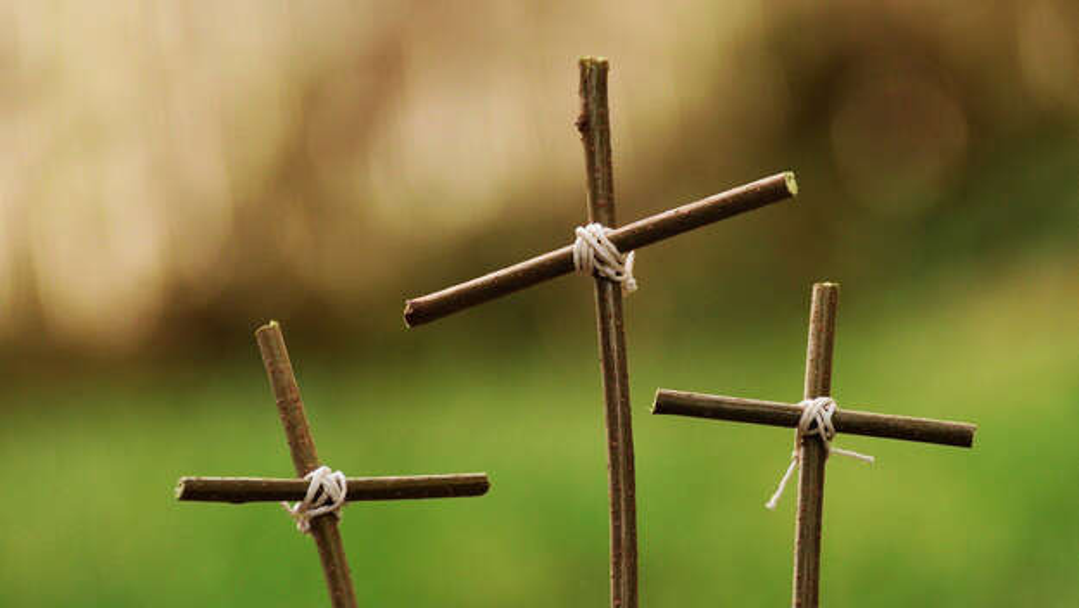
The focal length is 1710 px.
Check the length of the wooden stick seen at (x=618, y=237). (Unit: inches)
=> roughly 3.9in
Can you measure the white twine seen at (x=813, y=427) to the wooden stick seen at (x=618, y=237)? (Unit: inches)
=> roughly 2.8in
